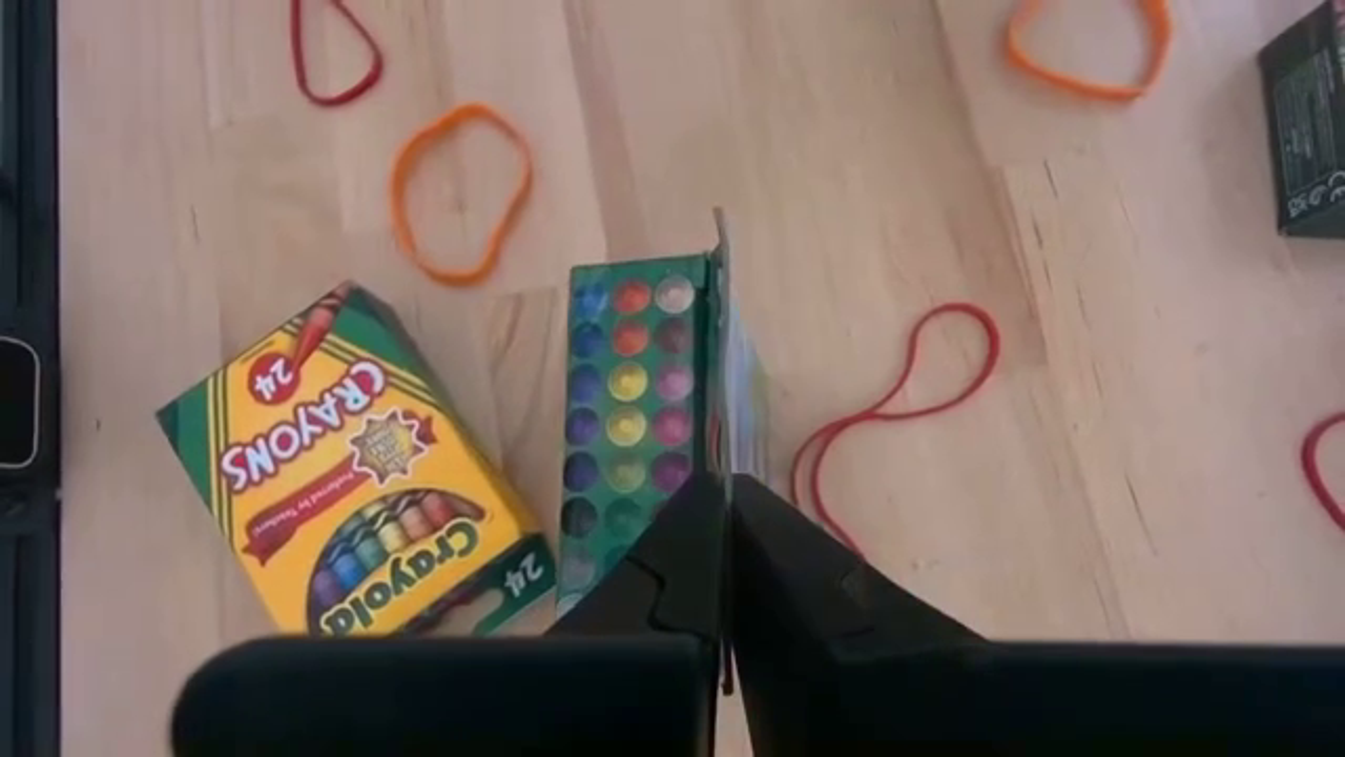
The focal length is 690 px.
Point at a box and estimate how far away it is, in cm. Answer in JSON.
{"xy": [370, 516], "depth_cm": 19.7}
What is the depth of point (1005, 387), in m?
0.226
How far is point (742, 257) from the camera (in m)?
0.238
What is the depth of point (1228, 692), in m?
0.035
